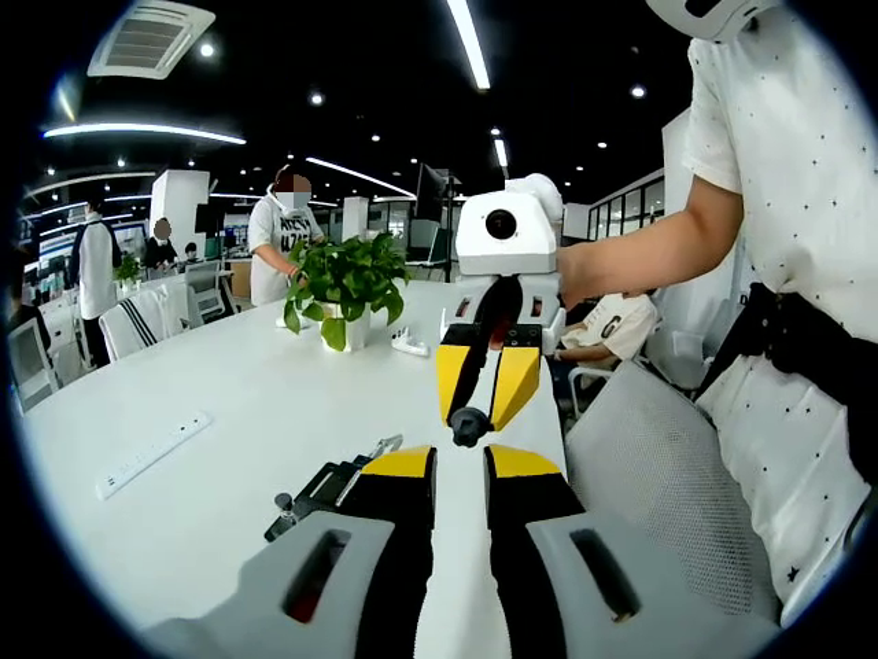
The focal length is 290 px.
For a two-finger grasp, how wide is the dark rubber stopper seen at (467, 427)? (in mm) roughly 20 millimetres
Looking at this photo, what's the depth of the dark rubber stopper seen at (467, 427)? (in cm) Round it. roughly 13 centimetres
